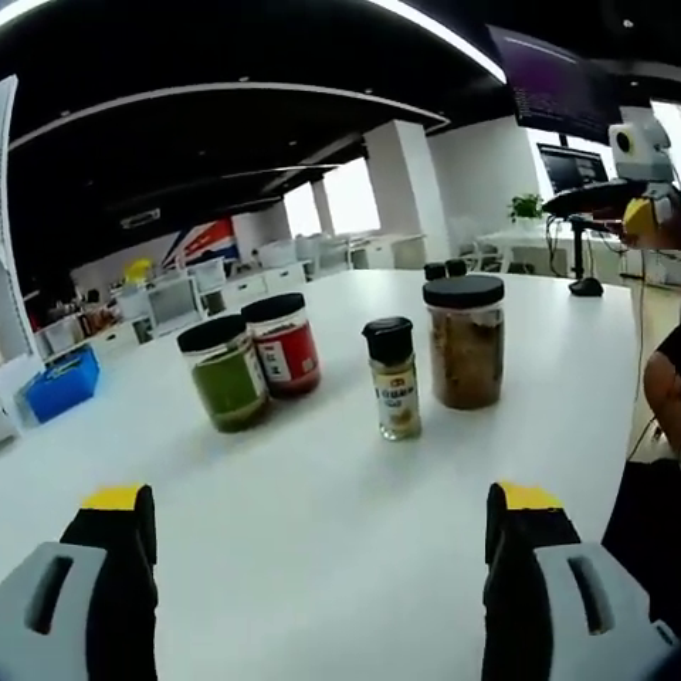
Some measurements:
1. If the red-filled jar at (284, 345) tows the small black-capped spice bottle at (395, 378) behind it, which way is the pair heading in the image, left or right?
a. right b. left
b
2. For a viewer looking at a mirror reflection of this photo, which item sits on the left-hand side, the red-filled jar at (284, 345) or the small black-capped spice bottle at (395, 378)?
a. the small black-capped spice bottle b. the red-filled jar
a
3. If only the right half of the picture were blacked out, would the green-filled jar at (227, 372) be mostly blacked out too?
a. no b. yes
a
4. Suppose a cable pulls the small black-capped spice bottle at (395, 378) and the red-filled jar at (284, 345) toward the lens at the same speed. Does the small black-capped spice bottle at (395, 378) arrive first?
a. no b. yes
b
